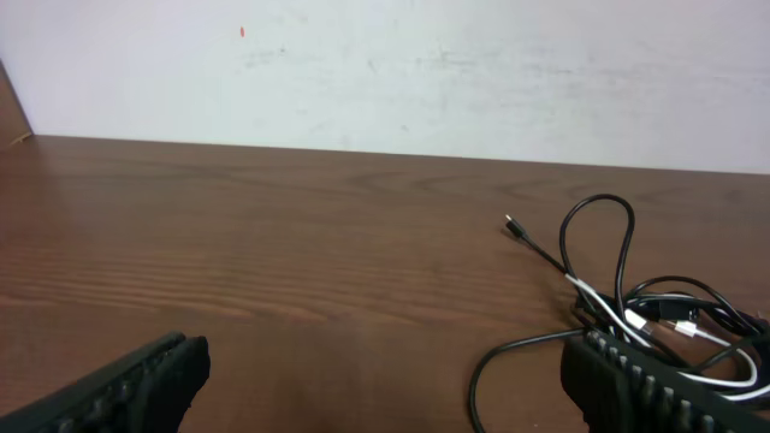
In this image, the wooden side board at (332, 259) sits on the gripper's left.
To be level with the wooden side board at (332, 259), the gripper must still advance 257 millimetres.
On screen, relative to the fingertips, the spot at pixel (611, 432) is lower.
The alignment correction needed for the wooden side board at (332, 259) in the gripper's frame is 54 millimetres to the left and 135 millimetres down.
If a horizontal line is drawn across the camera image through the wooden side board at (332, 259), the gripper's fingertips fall below it.
